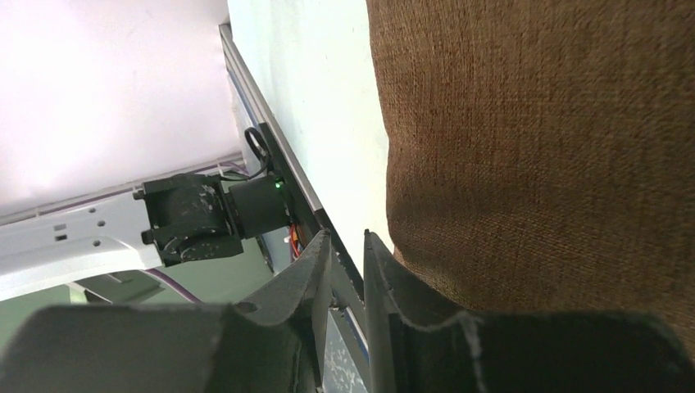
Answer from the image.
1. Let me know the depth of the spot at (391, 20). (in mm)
Looks like 128 millimeters.
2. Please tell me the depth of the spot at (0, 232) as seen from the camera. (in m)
I'd estimate 0.29 meters.
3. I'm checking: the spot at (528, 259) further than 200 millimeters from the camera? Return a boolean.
False
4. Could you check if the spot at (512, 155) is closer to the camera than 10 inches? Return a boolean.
True
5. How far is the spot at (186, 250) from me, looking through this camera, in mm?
Approximately 331 millimeters.
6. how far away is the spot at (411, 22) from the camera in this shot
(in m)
Somewhere near 0.12 meters.
